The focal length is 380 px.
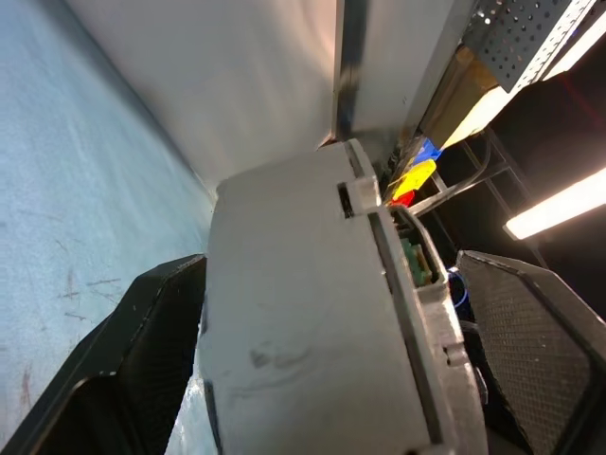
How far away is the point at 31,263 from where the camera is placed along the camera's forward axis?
0.183 metres

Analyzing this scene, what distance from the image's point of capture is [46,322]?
0.173 m

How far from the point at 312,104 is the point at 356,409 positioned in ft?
2.730

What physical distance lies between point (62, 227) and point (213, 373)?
0.204m

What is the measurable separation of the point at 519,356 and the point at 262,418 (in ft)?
0.173

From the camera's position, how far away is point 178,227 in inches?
19.59

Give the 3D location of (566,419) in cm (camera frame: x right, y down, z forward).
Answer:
(4.5, 3.2, 6.3)

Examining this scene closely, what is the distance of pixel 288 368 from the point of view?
6.7 cm

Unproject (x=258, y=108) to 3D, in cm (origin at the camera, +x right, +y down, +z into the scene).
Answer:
(-8.9, -25.9, 77.3)

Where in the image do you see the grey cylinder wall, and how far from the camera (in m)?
(284, 333), 0.069 m

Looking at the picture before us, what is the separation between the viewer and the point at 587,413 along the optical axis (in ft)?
0.195

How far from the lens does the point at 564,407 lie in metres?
0.063

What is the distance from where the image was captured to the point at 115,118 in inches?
17.23

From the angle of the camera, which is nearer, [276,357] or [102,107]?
[276,357]

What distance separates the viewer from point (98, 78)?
0.449m

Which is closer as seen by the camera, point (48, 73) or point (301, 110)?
point (48, 73)

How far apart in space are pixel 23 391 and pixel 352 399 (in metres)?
0.145

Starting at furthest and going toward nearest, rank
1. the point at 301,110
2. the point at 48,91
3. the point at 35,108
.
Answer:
the point at 301,110
the point at 48,91
the point at 35,108
